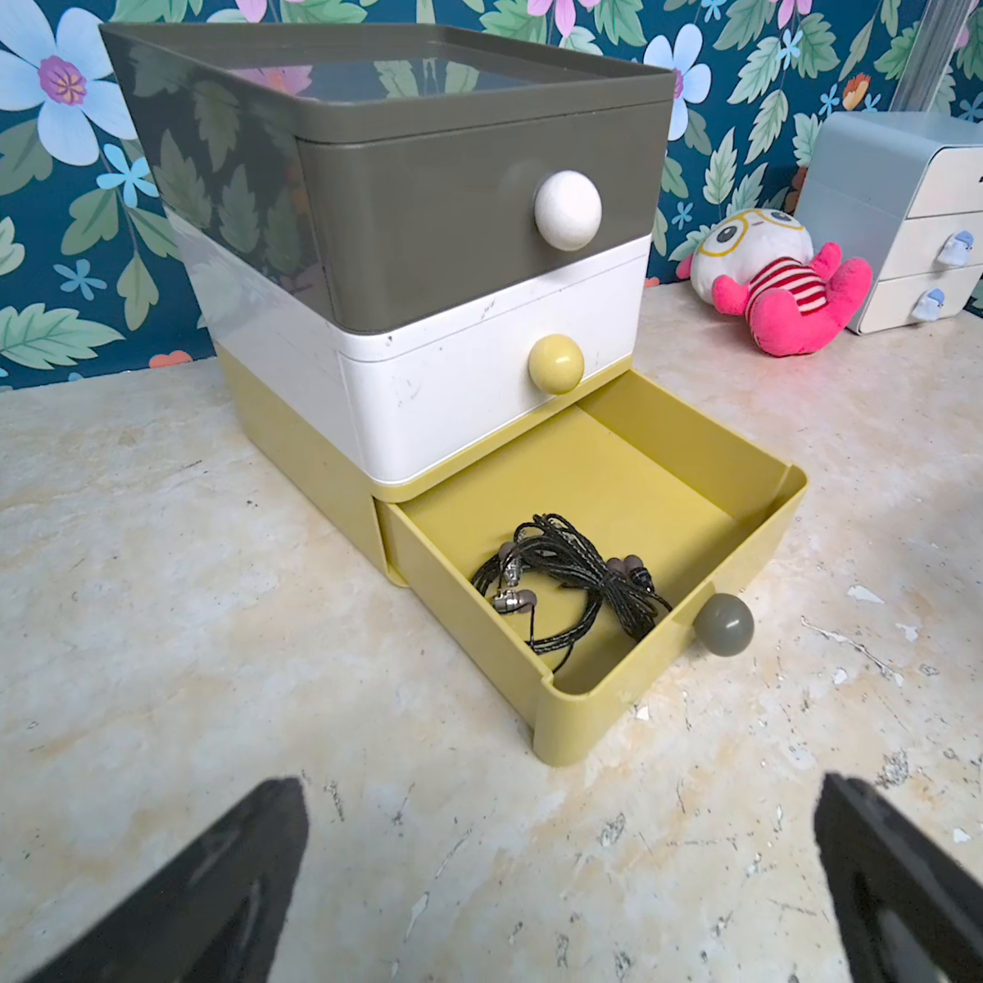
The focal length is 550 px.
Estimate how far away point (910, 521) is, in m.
0.386
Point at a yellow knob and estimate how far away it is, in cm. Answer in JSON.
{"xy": [556, 363], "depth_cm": 27.3}
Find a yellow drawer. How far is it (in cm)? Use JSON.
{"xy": [659, 482], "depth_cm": 38.0}
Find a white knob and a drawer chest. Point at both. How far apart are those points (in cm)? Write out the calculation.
White knob: pixel (567, 210), depth: about 22.5 cm
Drawer chest: pixel (917, 182), depth: about 47.6 cm
Offset in the image plane: about 33.5 cm
Depth offset = 47.6 - 22.5 = 25.1 cm
Straight-line distance = sqrt(offset in the image plane^2 + depth offset^2) = sqrt(33.5^2 + 25.1^2) = 41.9 cm
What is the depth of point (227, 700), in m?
0.260
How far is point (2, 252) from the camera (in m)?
0.396
